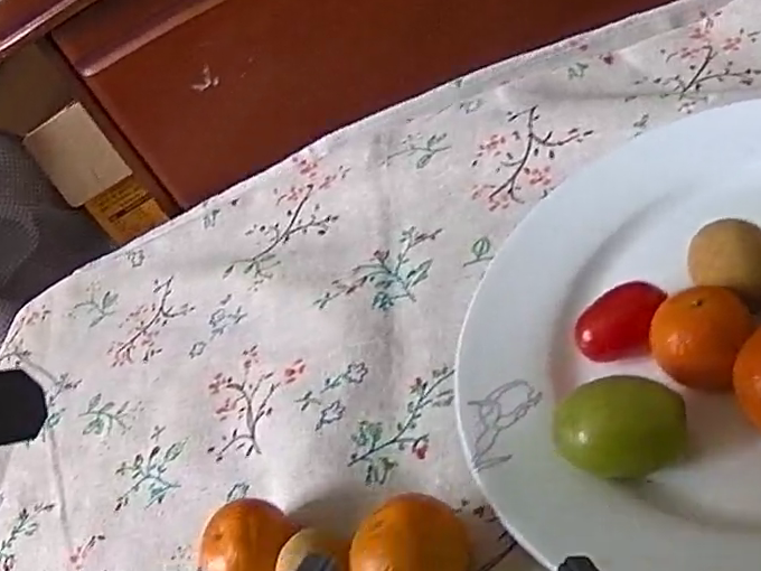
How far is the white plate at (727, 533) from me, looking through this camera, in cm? I'd say 20.0 centimetres.
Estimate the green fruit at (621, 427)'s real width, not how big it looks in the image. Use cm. That'd be about 3.5 centimetres.
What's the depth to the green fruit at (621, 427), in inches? 8.4 inches.
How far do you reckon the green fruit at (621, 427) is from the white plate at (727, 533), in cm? My estimate is 3.9 centimetres.
